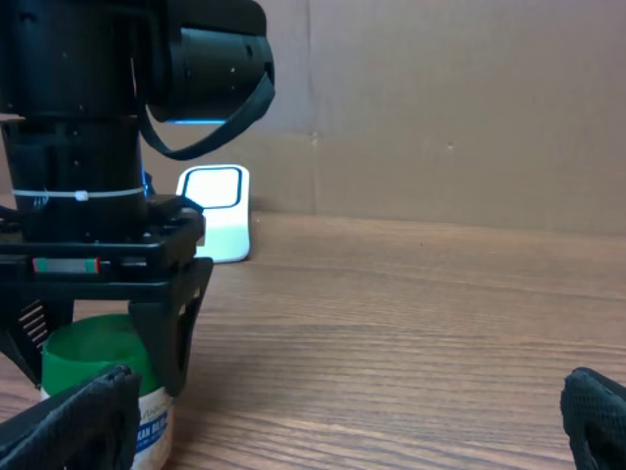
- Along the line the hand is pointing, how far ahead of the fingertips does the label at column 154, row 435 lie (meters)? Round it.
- 0.10 meters
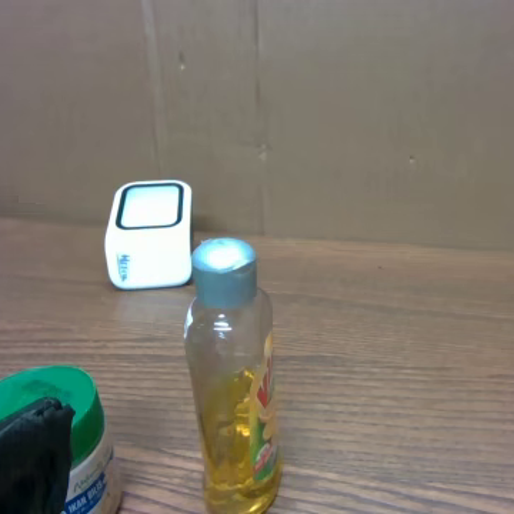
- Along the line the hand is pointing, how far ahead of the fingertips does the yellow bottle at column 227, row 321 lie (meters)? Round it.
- 0.12 meters
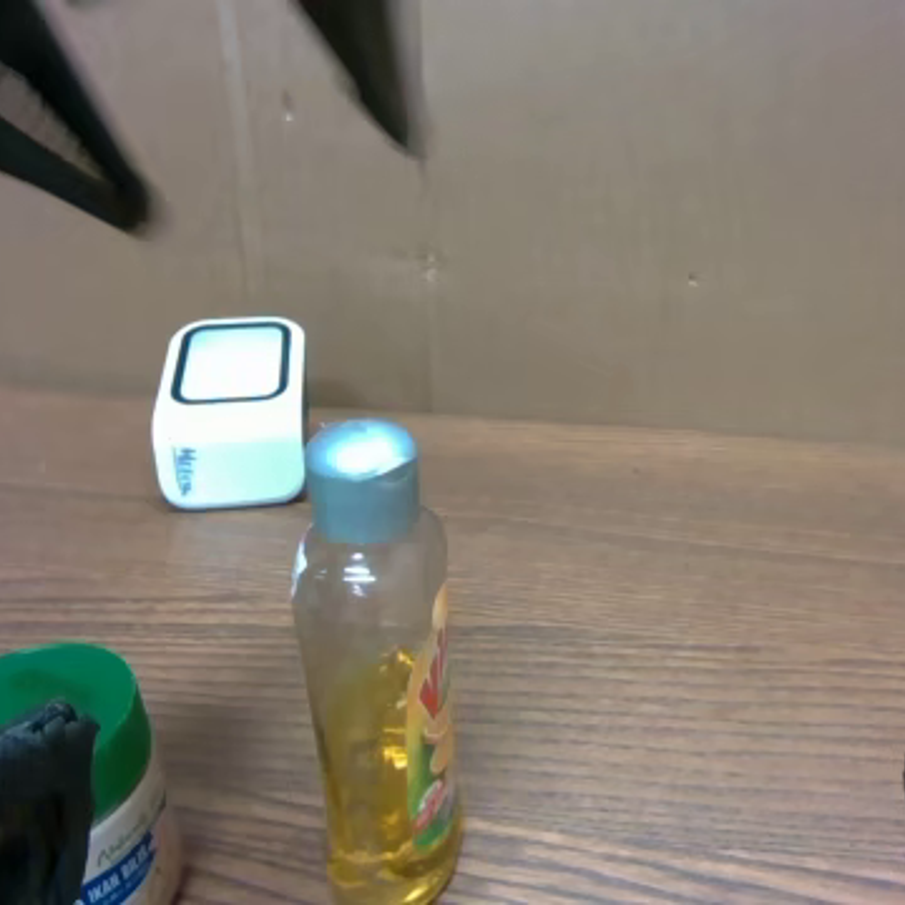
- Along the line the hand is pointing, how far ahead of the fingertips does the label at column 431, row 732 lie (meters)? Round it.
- 0.12 meters
